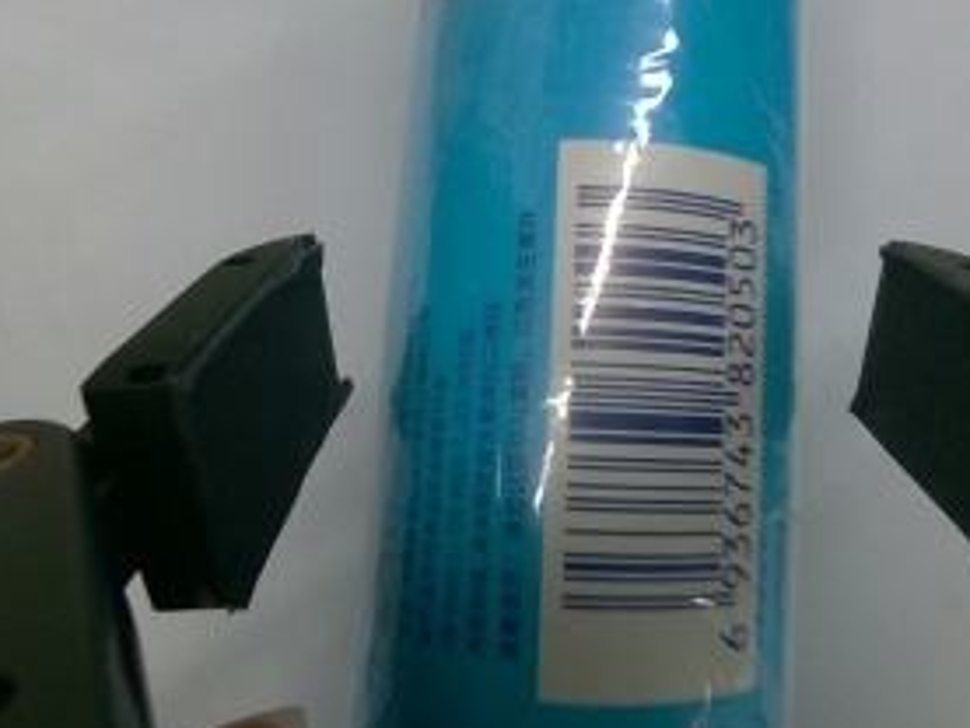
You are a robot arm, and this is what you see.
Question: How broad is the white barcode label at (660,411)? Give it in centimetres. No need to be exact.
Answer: 2 centimetres.

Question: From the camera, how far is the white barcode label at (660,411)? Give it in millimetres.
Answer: 80 millimetres.

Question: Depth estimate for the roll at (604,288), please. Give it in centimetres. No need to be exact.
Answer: 8 centimetres.

